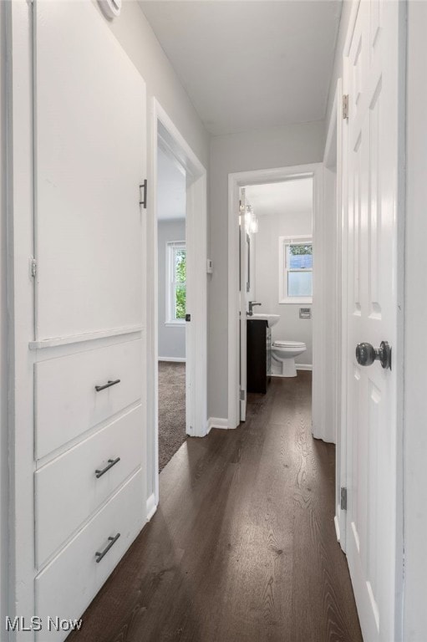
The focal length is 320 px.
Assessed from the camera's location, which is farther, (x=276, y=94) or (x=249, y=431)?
(x=249, y=431)

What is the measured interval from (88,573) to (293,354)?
3.70 metres

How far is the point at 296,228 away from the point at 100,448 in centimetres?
473

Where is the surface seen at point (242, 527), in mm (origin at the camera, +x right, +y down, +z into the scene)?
(137, 961, 1475)

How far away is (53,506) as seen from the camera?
91cm

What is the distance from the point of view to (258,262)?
5.29 metres

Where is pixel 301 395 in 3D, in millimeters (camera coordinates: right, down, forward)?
(1008, 860, 3631)

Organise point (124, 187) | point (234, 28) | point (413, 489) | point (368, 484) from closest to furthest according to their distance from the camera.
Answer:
point (413, 489)
point (368, 484)
point (124, 187)
point (234, 28)

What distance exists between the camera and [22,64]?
31.3 inches

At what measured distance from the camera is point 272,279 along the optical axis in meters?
5.21

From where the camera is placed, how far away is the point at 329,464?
2076mm

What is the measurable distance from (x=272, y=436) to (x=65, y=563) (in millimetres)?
1793

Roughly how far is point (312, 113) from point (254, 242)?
276 centimetres

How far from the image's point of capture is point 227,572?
1.22 metres

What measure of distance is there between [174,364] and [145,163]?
4354 millimetres

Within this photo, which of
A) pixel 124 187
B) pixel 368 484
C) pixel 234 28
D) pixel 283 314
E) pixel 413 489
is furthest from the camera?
pixel 283 314

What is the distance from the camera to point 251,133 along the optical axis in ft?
8.53

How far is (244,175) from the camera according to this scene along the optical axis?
2605mm

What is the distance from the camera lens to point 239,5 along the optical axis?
1.54 meters

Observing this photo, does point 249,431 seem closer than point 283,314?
Yes

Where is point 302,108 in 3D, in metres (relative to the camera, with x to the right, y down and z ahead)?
(0.65, -1.56, 2.32)

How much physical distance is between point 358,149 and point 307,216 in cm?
416

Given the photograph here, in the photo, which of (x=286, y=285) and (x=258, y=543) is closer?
(x=258, y=543)
